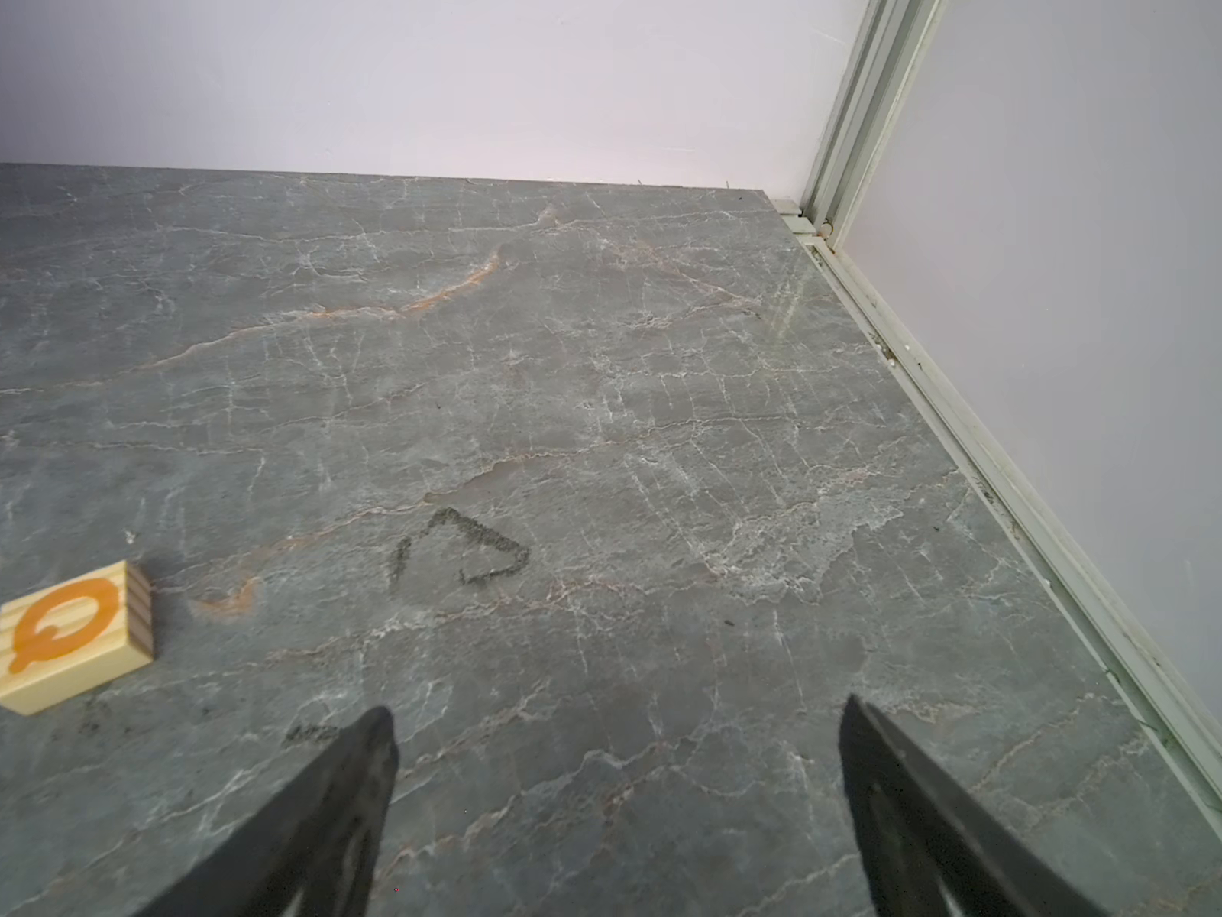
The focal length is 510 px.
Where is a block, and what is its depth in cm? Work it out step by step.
Position in the image: (75, 635)
Opposite edges: (50, 586), (87, 689)
Size in the image = √((87 − 50)² + (689 − 586)²) = 109 px
Real size ≈ 3.2 cm
Distance from the camera = focal length × real size / size in the image = 510 × 3.2 / 109 = 15.0 cm
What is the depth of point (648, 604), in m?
0.187
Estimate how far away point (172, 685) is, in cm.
15.6
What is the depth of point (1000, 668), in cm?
18.6
